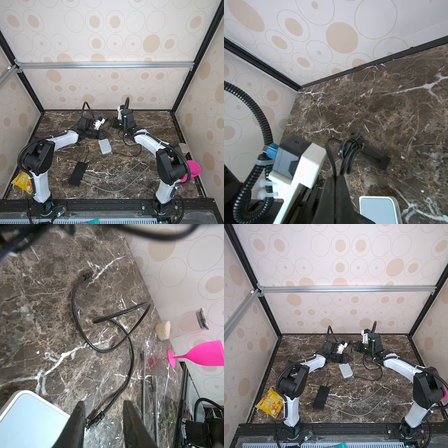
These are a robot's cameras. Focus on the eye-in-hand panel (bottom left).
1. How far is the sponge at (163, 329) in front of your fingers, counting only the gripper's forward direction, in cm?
approximately 36.3 centimeters
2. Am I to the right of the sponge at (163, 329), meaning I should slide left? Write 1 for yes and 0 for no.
0
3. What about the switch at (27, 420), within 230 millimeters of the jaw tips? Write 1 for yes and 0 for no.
1
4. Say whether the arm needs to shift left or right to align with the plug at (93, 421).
left
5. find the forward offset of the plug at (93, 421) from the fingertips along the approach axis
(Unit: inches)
approximately 2.3 inches
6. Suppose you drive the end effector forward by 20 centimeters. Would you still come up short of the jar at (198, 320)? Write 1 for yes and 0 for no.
1
